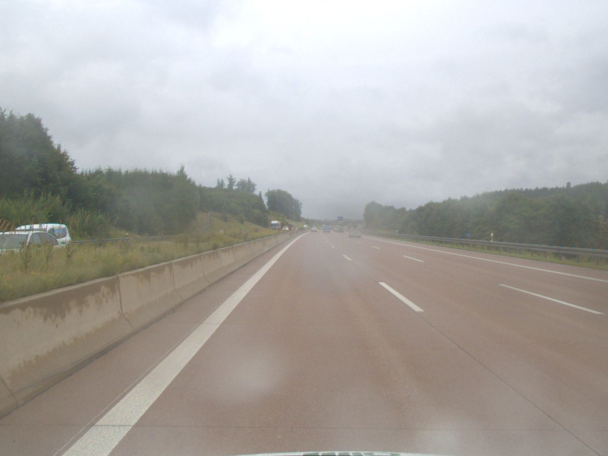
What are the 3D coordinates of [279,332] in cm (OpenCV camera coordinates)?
(-36, 145, 890)

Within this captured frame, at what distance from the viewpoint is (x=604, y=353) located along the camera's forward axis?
7.66m

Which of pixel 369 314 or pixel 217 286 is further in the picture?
pixel 217 286

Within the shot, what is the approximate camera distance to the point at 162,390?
5812 millimetres

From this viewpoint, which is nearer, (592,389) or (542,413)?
(542,413)

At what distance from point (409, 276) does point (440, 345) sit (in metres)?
11.6

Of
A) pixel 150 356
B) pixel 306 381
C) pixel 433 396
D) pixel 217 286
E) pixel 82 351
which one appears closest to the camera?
pixel 433 396

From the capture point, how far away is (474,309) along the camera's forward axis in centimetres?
1179

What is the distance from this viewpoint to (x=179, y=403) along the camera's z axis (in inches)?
211

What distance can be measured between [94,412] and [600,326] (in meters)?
8.13

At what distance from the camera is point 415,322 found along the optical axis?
33.0 ft

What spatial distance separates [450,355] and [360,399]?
2.34 meters

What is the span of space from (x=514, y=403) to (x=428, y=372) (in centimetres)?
122

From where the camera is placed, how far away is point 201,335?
871 cm

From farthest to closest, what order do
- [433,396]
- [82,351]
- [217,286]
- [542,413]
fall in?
[217,286], [82,351], [433,396], [542,413]

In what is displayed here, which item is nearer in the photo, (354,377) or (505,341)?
(354,377)

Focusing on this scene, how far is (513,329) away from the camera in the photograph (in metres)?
9.45

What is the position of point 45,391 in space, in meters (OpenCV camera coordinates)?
(-2.32, 1.40, 5.57)

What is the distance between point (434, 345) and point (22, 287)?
4988 millimetres

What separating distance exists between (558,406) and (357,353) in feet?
8.83

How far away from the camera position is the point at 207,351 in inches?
298

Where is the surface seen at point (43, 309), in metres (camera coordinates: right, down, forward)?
(-2.55, 0.75, 6.06)

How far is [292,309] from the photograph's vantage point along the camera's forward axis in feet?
37.7
